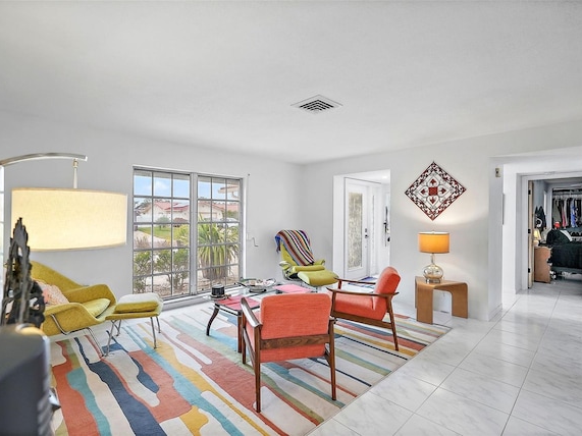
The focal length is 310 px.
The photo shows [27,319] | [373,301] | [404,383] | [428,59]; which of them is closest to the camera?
[27,319]

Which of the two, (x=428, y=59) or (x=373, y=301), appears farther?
(x=373, y=301)

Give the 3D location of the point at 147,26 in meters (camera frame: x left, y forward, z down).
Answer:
(0.82, 1.75, -1.08)

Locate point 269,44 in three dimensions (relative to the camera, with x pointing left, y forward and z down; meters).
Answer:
(0.13, 1.93, -1.08)

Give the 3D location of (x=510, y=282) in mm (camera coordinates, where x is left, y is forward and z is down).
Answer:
(-3821, 5561, 1130)

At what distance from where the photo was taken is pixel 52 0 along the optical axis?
152 cm

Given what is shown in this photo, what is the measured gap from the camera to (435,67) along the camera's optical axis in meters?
2.26

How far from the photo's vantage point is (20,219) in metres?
0.95

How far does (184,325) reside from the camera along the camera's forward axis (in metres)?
3.79

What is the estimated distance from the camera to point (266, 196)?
569 centimetres

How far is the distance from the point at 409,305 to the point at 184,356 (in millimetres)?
3378

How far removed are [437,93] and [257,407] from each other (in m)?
2.87

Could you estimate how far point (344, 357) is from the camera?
299 centimetres

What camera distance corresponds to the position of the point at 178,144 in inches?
177

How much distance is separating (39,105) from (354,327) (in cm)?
407

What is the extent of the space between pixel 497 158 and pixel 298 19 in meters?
3.64

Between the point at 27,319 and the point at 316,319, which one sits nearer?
the point at 27,319

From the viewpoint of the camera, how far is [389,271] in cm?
324

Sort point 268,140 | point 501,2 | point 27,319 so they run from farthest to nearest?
point 268,140
point 501,2
point 27,319

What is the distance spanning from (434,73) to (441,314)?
127 inches

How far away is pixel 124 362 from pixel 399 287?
3.87 meters

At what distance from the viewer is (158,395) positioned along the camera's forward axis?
233 centimetres

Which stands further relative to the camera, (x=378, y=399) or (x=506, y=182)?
(x=506, y=182)
